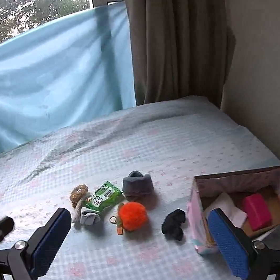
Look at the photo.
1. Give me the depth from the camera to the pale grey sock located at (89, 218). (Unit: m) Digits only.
0.387
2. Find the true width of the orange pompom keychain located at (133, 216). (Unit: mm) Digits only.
65
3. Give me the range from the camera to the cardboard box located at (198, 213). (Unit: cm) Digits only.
32.0
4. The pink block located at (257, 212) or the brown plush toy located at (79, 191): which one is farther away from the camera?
brown plush toy
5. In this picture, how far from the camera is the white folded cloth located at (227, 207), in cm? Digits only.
36.8
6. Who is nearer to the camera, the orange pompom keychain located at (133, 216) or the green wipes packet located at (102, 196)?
orange pompom keychain
